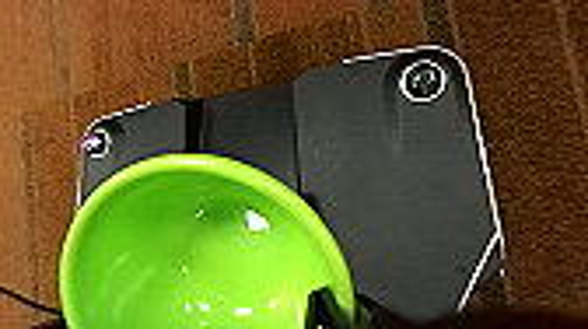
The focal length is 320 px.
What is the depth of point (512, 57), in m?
0.62
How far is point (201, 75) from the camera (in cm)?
82.2
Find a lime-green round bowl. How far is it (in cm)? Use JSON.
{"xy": [201, 250], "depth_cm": 16.1}
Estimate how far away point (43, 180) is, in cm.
97.0
